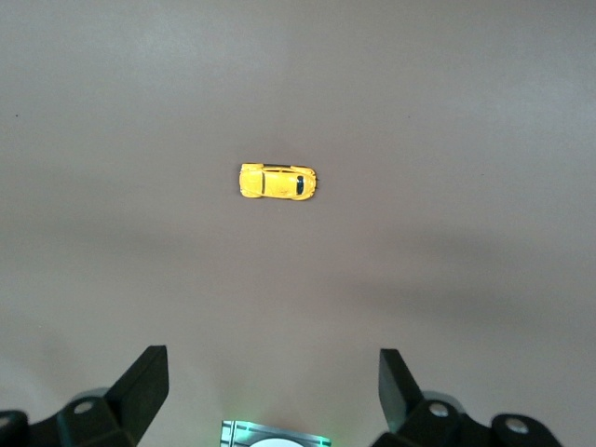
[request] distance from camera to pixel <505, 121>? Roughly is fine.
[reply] 47 centimetres, roughly.
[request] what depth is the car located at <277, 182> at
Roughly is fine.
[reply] About 48 centimetres.
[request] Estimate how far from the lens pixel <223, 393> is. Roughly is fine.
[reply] Roughly 62 centimetres.
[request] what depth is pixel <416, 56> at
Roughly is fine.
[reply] 46 centimetres or so.
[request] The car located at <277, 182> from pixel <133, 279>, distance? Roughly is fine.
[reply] 30 centimetres or so.
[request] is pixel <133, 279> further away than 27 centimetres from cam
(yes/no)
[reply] yes
